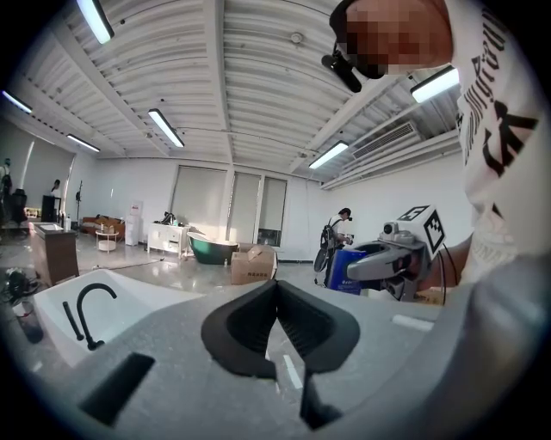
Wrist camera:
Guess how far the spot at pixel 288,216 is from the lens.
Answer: 415 centimeters
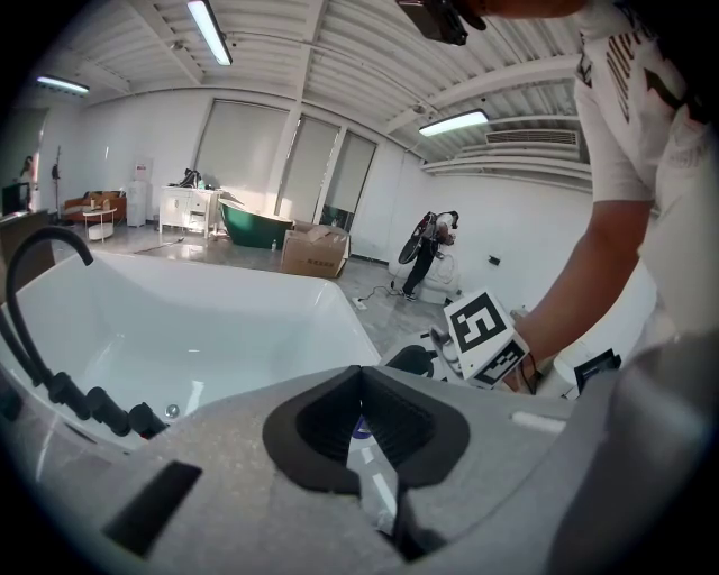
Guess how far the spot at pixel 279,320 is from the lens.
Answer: 77 centimeters
